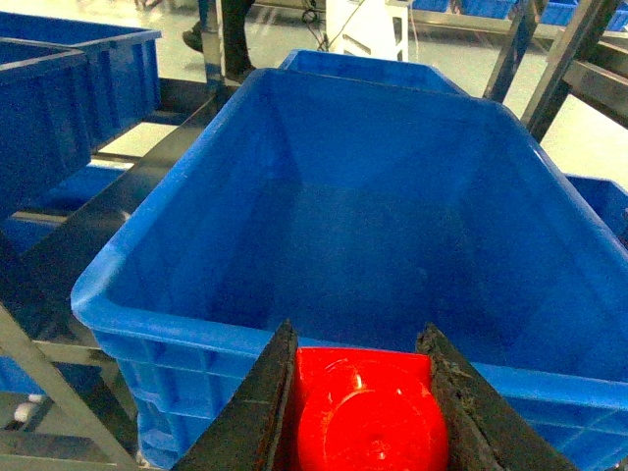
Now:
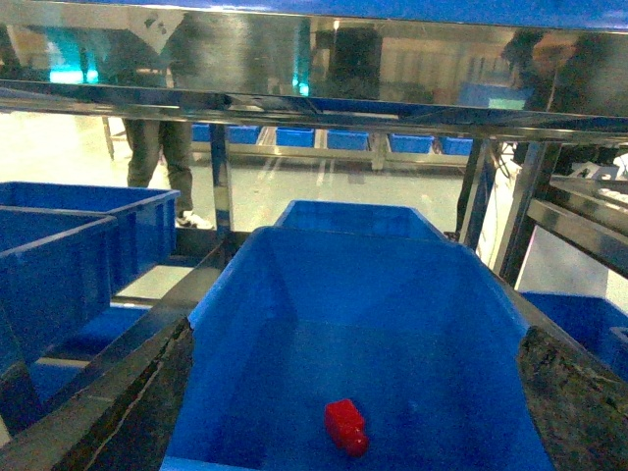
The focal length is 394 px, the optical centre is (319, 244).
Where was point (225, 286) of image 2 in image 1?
[219, 132]
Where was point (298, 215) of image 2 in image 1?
[301, 67]
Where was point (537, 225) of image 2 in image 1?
[570, 93]
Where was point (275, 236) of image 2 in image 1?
[277, 81]
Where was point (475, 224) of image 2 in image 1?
[499, 89]
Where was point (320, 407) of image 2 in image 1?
[325, 271]
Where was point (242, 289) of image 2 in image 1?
[241, 138]
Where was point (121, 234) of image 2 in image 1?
[92, 73]
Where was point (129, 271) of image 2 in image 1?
[107, 121]
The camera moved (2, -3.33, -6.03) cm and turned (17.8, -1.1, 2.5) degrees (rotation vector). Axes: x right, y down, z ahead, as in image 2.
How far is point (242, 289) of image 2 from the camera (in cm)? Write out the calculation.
Same point in image 1: (241, 138)
Lens distortion: small
Without the rotation = (241, 138) rotated by (-17.8, 1.1, -2.5) degrees = (249, 266)
Parallax in y = 266 - 289 = -23 px
Pixels from centre = 266 - 244 = 22 px
Depth = (focal length * move down - pixels from centre * move ahead) / parallax = (394 * (-3.33) - 22 * (-6.03)) / (-23) = (-1312.02 - (-132.66)) / (-23) = -1179.36 / (-23) = 51.3 cm
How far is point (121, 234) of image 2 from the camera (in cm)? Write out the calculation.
Same point in image 1: (92, 73)
Lens distortion: small
Without the rotation = (92, 73) rotated by (-17.8, 1.1, -2.5) degrees = (114, 215)
Parallax in y = 215 - 234 = -19 px
Pixels from centre = 215 - 244 = -29 px
Depth = (focal length * move down - pixels from centre * move ahead) / parallax = (394 * (-3.33) - (-29) * (-6.03)) / (-19) = (-1312.02 - 174.87) / (-19) = -1486.89 / (-19) = 78.3 cm
